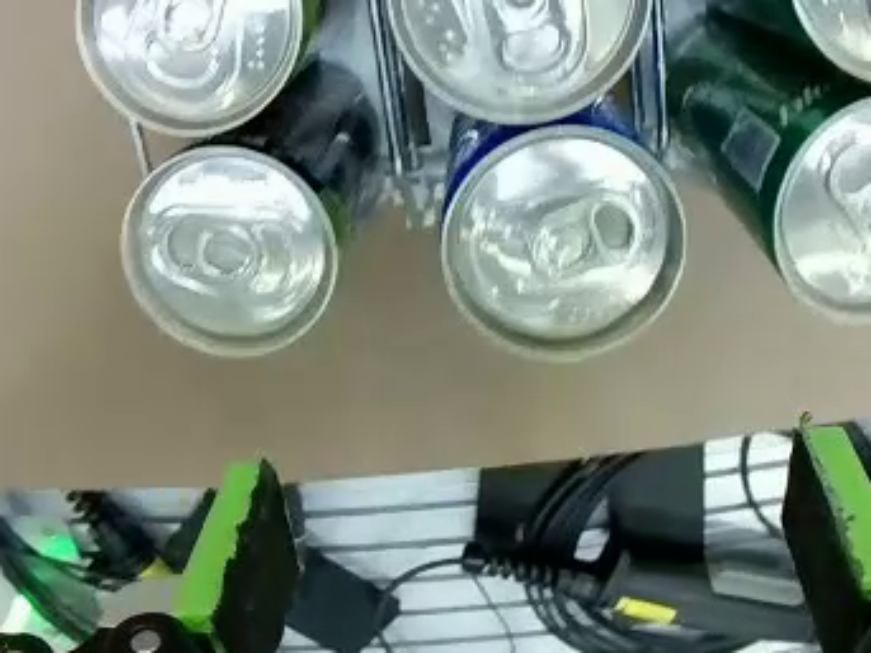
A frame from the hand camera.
Question: Determine whether the blue can at pixel (565, 227) is wider than 10 centimetres.
Answer: no

